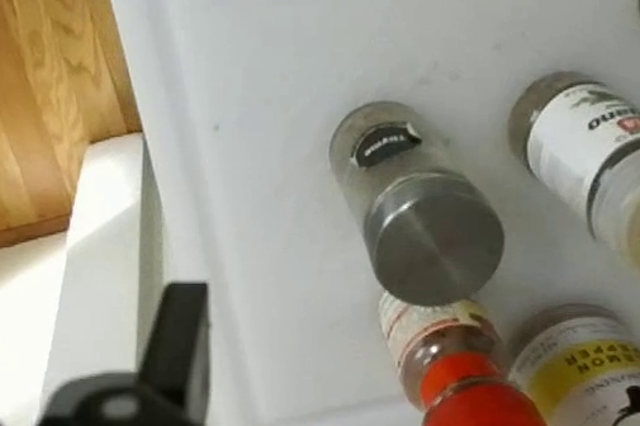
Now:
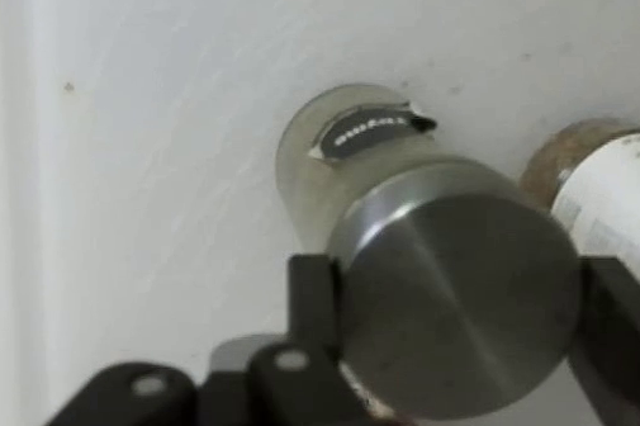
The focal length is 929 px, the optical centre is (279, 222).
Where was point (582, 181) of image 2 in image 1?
[542, 125]
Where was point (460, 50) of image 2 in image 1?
[454, 52]
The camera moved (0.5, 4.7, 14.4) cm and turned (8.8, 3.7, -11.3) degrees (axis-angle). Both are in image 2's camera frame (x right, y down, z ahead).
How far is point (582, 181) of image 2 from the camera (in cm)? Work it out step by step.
In image 1: (542, 125)
Lens distortion: small
Without the rotation = (542, 125) rotated by (-8.8, -3.7, 11.3) degrees = (478, 314)
Disparity in y = 314 - 181 = 133 px
Pixels from centre = 314 - 222 = 92 px
Depth = (focal length * move down - pixels from centre * move ahead) / disparity = (929 * 4.7 - 92 * 14.4) / 133 = (4366.3 - 1324.8) / 133 = 3041.5 / 133 = 22.9 cm
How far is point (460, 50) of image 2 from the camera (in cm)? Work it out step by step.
In image 1: (454, 52)
Lens distortion: small
Without the rotation = (454, 52) rotated by (-8.8, -3.7, 11.3) degrees = (406, 227)
Disparity in y = 227 - 50 = 177 px
Pixels from centre = 227 - 222 = 5 px
Depth = (focal length * move down - pixels from centre * move ahead) / disparity = (929 * 4.7 - 5 * 14.4) / 177 = (4366.3 - 72) / 177 = 4294.3 / 177 = 24.3 cm
